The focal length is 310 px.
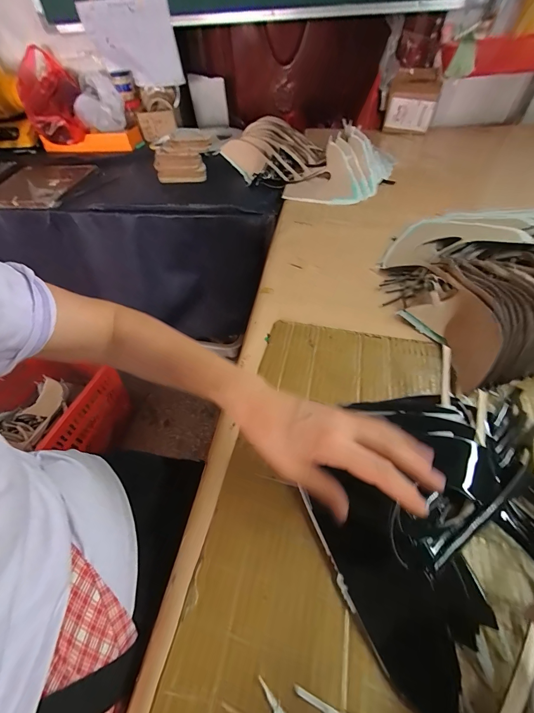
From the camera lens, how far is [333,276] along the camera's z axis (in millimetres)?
545

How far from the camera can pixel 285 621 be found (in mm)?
250

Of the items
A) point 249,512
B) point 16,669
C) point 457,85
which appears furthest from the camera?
point 457,85

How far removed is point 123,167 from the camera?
40.14 inches

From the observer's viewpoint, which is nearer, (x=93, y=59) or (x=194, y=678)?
(x=194, y=678)

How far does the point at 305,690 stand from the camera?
0.225 metres

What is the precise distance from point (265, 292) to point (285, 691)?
1.501 feet

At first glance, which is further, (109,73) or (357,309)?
(109,73)

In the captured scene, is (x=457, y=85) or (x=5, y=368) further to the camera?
(x=457, y=85)

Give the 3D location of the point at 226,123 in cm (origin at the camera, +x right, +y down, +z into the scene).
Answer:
(-16.1, -92.5, 121.2)

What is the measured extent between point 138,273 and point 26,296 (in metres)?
0.690

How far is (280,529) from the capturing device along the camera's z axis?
29.3cm

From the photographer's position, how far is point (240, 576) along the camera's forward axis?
0.270 metres

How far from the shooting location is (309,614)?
25.3 cm

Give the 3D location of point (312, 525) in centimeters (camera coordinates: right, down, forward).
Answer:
(4.3, 16.1, 29.1)

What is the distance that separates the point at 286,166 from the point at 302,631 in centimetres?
90.2

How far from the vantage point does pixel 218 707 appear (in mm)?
221

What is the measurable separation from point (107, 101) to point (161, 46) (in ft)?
0.840

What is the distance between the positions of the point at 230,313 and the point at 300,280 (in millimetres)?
421

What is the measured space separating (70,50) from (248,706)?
1.658 m

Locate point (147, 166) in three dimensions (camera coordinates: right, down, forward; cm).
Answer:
(-39.5, -62.5, 100.6)

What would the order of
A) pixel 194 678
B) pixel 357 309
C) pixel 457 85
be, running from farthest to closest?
1. pixel 457 85
2. pixel 357 309
3. pixel 194 678

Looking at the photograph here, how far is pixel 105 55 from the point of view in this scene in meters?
1.014
